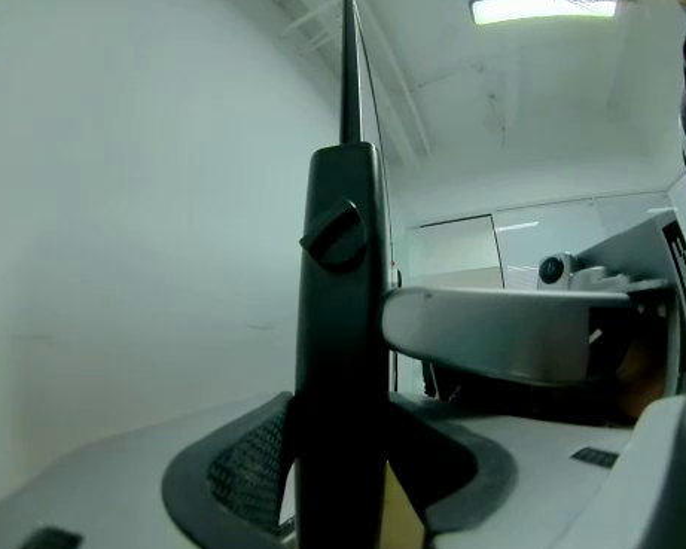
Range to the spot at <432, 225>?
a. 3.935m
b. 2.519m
b
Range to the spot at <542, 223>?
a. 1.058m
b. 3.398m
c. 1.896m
c
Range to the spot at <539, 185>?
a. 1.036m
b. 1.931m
b
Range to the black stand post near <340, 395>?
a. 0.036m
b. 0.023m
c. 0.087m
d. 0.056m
c
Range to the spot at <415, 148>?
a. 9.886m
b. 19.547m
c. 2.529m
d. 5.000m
c
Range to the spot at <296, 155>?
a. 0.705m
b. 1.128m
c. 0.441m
b
